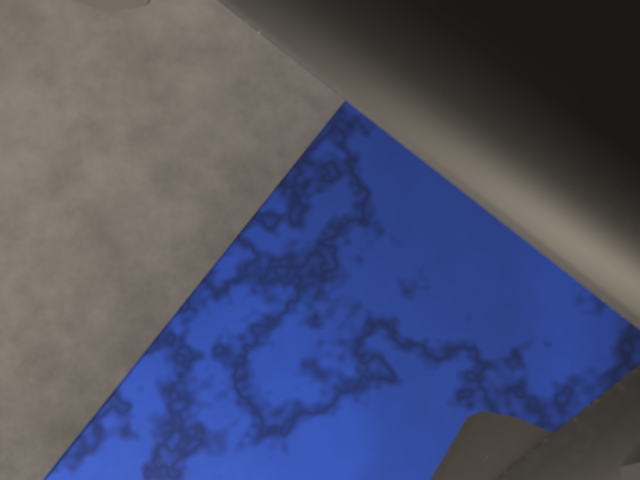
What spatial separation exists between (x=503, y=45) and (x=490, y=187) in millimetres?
32

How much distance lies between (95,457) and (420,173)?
254 millimetres

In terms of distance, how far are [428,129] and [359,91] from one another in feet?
0.08

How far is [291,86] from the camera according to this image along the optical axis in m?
2.02

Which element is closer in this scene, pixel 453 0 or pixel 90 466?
pixel 453 0

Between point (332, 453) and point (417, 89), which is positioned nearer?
point (417, 89)

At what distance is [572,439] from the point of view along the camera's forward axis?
500 millimetres

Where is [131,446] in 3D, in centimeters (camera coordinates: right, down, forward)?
(-10.6, 11.7, 96.4)

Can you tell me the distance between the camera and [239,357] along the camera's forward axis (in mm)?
982

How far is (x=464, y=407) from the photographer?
97.2 centimetres

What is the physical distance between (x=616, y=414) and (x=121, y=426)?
0.56m

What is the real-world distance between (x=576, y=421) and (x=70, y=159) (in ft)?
5.01

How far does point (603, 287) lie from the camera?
338 mm

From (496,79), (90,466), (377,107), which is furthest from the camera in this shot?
(90,466)

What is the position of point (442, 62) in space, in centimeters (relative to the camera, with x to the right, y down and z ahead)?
(2.5, -3.6, 34.9)

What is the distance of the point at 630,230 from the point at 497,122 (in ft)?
0.12

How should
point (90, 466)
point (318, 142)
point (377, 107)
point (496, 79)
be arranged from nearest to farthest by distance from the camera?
point (496, 79) < point (377, 107) < point (90, 466) < point (318, 142)

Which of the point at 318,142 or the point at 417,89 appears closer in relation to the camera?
the point at 417,89

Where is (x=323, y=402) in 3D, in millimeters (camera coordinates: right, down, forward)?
(2, 93, 973)

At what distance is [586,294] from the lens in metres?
0.99

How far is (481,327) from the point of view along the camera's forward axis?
0.99m

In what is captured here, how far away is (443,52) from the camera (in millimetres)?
348

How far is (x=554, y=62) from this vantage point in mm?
329
